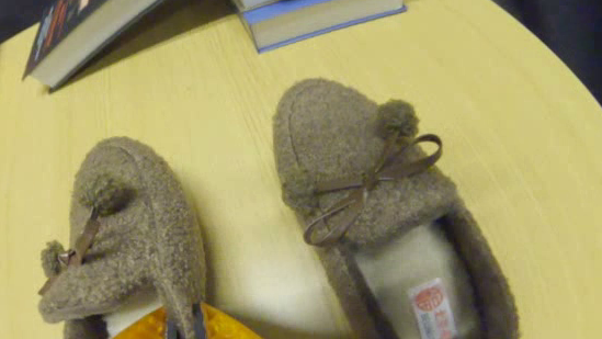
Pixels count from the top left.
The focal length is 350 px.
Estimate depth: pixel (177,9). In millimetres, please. 380 millimetres
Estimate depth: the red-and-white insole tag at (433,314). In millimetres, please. 185 millimetres
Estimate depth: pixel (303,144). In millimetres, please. 182 millimetres
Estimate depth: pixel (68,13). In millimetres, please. 298 millimetres
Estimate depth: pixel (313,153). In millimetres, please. 180 millimetres
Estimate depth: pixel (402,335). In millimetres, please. 179 millimetres
